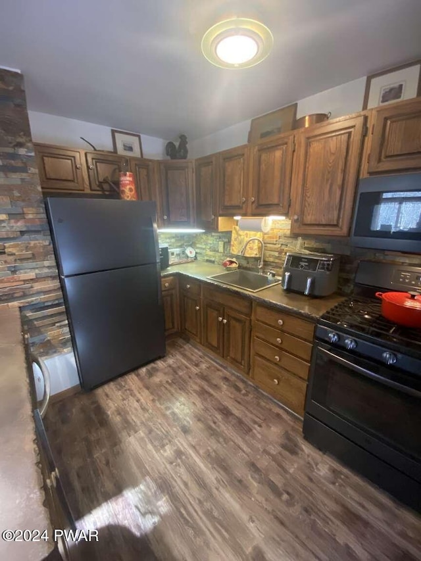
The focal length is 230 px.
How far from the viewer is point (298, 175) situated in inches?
67.7

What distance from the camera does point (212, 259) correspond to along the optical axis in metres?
3.04

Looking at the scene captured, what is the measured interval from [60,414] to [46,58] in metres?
2.50

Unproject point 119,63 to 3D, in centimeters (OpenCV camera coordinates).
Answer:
(-57, -137, 145)

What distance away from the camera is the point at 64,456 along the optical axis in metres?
1.54

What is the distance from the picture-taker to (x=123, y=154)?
259 cm

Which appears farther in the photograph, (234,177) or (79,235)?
(234,177)

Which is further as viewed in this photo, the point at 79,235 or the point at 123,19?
the point at 79,235

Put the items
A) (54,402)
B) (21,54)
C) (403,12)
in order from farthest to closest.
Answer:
(54,402) > (21,54) > (403,12)

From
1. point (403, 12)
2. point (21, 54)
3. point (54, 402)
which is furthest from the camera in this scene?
point (54, 402)

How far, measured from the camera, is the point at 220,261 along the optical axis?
2.94 meters

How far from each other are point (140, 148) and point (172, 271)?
58.8 inches

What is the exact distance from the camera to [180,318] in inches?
111

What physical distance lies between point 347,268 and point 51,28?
7.65 ft

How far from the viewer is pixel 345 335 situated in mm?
1304

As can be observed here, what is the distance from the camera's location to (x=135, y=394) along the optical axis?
6.72 ft

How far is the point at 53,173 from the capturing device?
6.57 ft

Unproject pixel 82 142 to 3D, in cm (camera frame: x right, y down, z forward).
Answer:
(-131, -141, 236)

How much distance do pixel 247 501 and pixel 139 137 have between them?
3382 mm

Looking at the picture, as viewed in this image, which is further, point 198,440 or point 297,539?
point 198,440

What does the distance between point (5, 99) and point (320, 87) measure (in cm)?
221

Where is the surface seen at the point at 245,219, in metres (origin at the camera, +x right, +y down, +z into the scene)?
(0.35, -0.60, 2.26)

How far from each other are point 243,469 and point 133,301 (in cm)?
151
